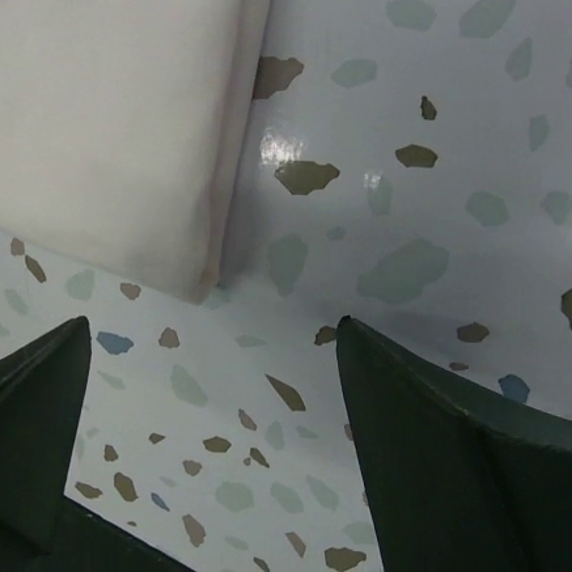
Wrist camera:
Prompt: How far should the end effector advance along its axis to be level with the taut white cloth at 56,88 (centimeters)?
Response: Approx. 6.8 cm

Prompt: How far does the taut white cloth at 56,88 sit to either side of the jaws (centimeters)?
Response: 5.0 cm left

